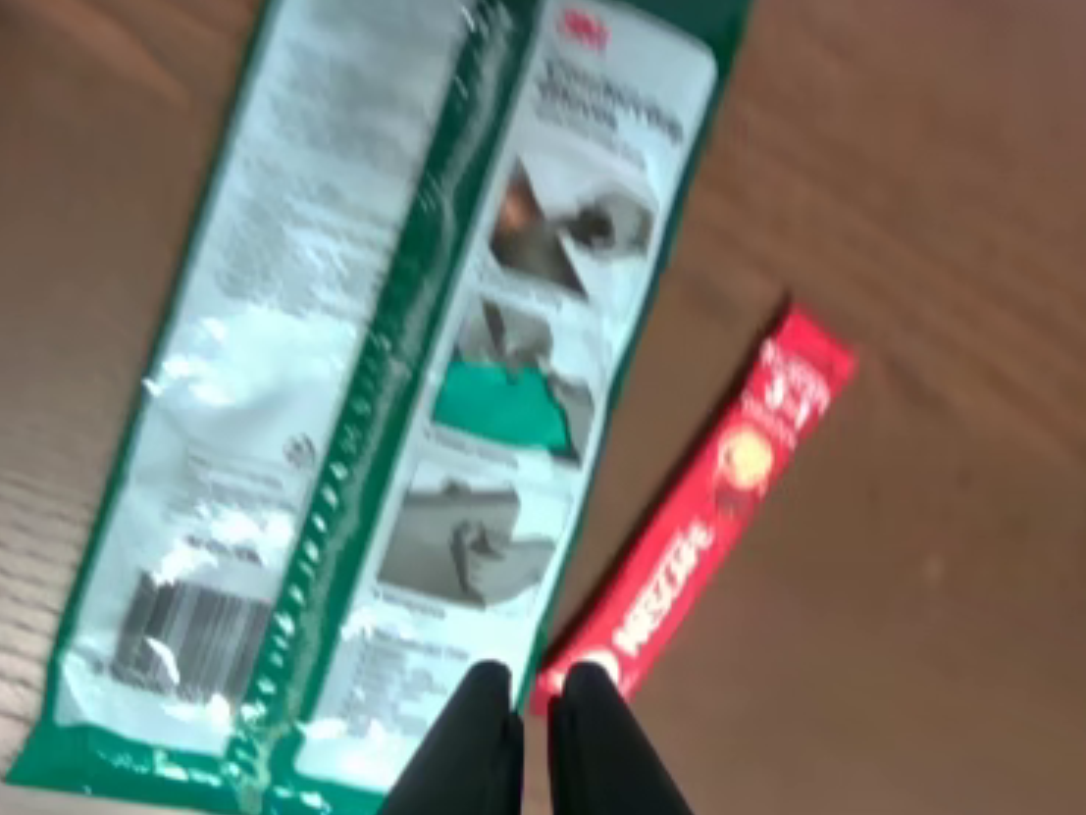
(1) I need the width of the barcode located at (195, 625).
Solution: 3.5 centimeters
